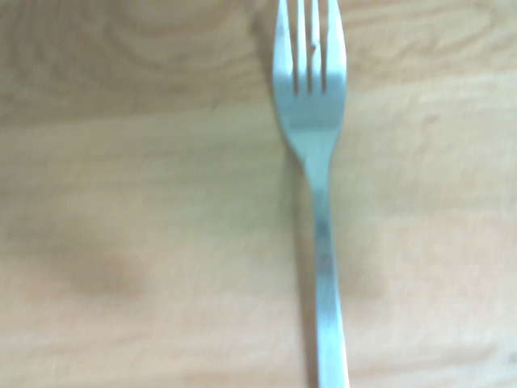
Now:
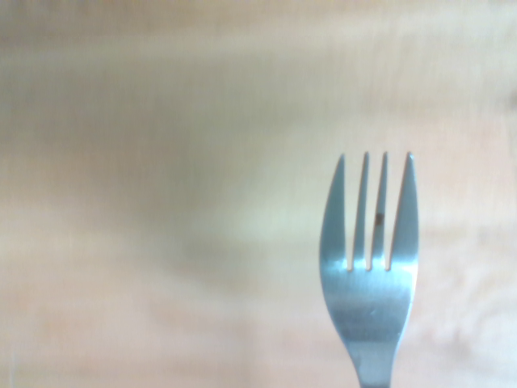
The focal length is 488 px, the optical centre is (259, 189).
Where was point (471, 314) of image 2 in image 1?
out of view
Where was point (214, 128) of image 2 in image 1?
[211, 232]
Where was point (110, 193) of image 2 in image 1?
[96, 308]
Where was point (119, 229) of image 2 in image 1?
[108, 349]
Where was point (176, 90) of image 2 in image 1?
[168, 191]
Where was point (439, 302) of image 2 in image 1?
out of view
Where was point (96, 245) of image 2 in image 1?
[83, 367]
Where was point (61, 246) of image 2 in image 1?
[45, 368]
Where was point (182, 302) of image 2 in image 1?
out of view
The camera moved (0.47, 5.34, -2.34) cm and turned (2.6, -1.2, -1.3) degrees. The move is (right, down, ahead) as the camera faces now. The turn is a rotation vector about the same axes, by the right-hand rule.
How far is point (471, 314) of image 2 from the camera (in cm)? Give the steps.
Match in image 1: out of view, so can't triangulate
Estimated depth ≈ 20.8 cm
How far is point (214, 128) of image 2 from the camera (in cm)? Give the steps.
Match in image 1: (211, 232)
Lens distortion: small
Without the rotation = (211, 232) rotated by (-2.6, 1.2, 1.3) degrees = (220, 253)
Parallax in y = 253 - 128 = 125 px
Pixels from centre = 253 - 189 = 64 px
Depth = (focal length * move down - pixels from centre * move ahead) / parallax = (488 * 5.34 - 64 * (-2.34)) / 125 = (2605.92 - (-149.76)) / 125 = 2755.68 / 125 = 22.0 cm
